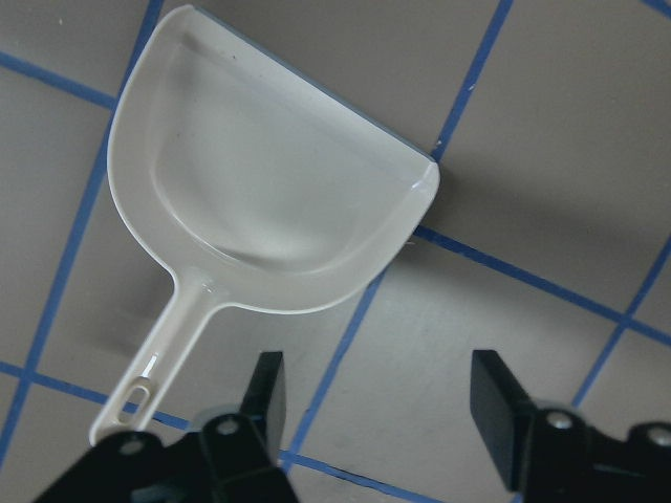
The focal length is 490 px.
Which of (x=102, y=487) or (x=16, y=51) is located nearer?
(x=102, y=487)

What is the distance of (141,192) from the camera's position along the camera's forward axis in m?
0.374

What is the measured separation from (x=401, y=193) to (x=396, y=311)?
0.105m

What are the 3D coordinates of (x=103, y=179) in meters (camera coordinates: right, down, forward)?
(-0.186, -0.055, 0.378)

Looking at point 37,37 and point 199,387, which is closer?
point 37,37

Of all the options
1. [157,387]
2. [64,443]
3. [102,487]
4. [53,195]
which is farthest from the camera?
[64,443]

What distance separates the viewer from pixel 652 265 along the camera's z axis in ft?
1.485

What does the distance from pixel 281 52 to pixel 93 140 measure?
0.515ft

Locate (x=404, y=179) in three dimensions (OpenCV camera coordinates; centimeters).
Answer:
(4.9, -5.8, 40.4)

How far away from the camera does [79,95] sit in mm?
362

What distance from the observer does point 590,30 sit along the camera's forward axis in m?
0.396

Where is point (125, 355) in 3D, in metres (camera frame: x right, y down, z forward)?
(-0.184, 0.089, 0.412)

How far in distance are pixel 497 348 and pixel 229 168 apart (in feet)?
0.943

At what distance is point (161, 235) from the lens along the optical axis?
379mm

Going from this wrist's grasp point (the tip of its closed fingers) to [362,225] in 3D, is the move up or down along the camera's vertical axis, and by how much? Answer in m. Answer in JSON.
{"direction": "up", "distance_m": 0.059}

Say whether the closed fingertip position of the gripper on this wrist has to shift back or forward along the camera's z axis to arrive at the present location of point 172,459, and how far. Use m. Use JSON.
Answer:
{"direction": "back", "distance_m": 0.056}

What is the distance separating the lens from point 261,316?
41.9 cm

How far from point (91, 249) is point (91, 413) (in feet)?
0.475

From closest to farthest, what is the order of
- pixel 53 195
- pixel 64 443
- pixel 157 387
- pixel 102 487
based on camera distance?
1. pixel 102 487
2. pixel 157 387
3. pixel 53 195
4. pixel 64 443

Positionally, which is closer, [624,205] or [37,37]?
[37,37]

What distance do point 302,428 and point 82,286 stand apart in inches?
8.85

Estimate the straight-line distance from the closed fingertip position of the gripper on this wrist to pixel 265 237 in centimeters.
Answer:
25.7

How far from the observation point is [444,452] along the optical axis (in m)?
0.472

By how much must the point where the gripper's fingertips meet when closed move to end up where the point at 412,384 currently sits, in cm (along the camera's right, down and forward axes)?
(5.1, 8.4, 29.2)

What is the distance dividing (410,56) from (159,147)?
0.206 m

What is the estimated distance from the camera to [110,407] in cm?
37.0

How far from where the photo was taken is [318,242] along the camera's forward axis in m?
0.407
